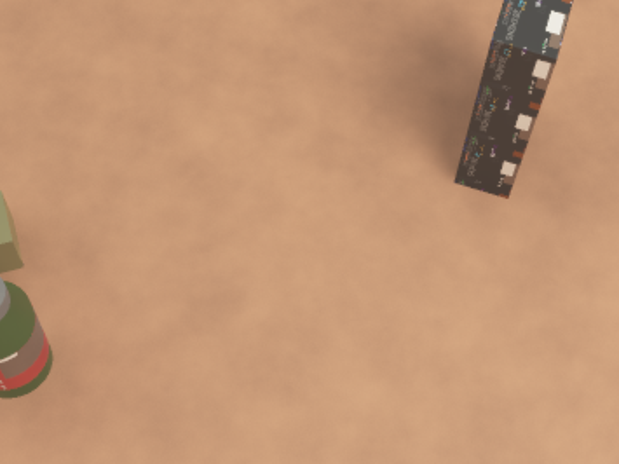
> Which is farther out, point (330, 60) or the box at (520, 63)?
Point (330, 60)
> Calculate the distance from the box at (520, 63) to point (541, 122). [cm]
17.6 cm
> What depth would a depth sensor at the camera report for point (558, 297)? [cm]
77.7 cm
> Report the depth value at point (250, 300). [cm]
77.3 cm
